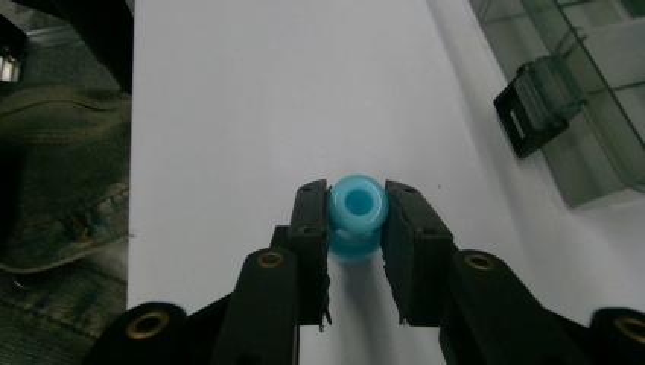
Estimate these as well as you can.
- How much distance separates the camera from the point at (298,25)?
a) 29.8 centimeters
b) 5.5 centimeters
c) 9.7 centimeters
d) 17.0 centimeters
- d)
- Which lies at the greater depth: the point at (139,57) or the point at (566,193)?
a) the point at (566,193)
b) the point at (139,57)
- b)
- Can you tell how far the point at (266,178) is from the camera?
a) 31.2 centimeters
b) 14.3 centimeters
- b)
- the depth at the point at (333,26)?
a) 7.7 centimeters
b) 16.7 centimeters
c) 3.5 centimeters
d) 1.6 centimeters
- b)
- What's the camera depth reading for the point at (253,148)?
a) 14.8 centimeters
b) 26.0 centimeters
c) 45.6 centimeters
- a)
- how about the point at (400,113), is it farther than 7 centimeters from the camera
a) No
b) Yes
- b)
